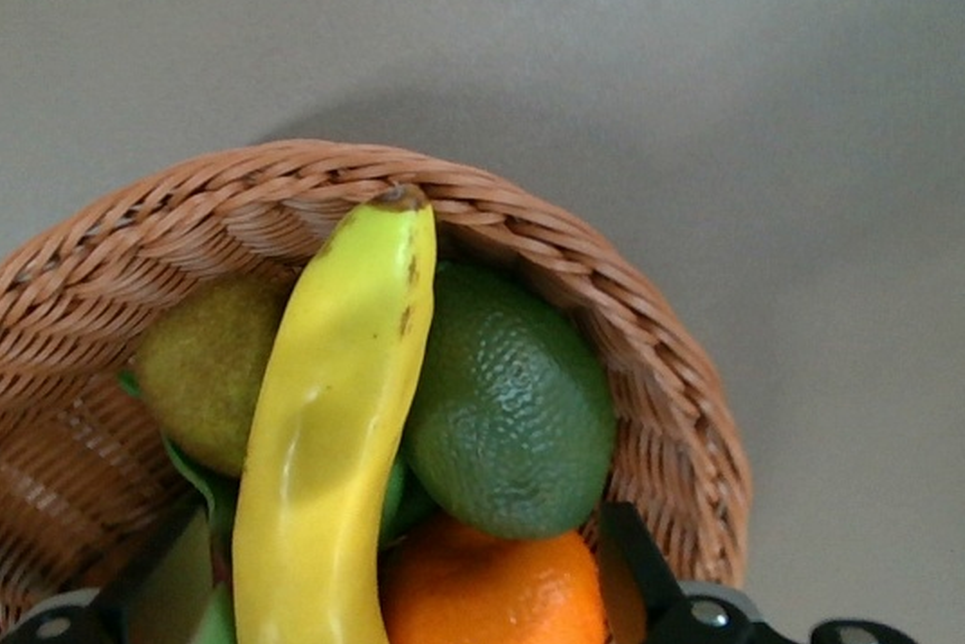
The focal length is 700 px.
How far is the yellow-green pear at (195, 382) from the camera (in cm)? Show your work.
Real size ≈ 5.1 cm
Edge pixels: (178, 446), (224, 278)
Apparent size = √((224 - 178)² + (446 - 278)²) = 174 px
Depth = focal length · real size / apparent size = 700 · 5.1 / 174 = 20.5 cm
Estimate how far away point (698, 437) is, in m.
0.197
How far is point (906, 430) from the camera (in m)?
0.267
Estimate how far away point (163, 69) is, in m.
0.239
